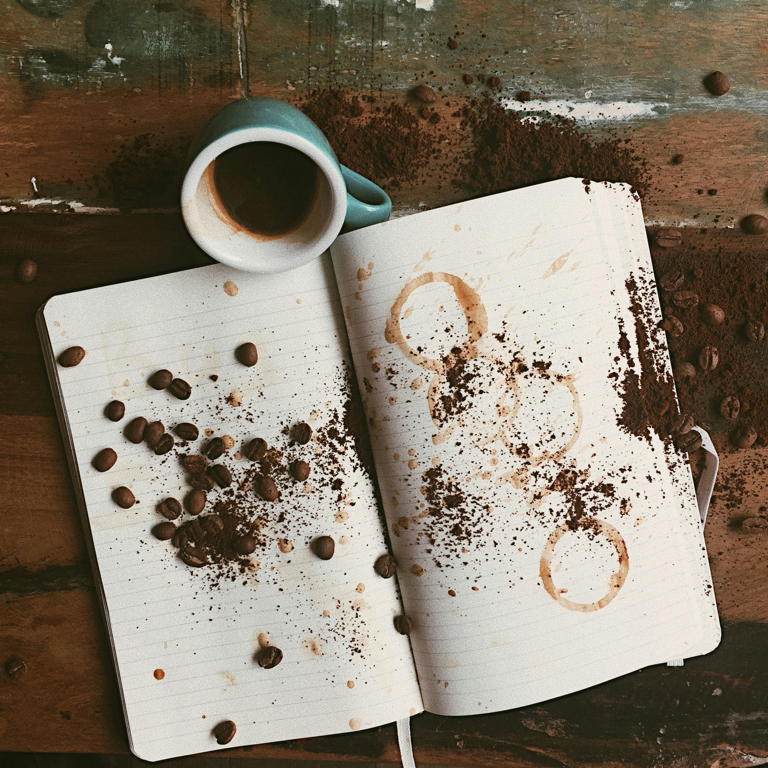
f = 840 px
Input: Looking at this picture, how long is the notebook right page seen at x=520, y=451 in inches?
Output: 8.5
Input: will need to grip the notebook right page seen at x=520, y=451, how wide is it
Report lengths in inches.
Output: 4.7
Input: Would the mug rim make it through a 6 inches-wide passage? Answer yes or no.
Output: yes
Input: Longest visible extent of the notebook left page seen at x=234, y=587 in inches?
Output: 8.2
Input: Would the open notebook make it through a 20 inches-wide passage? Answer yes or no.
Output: yes
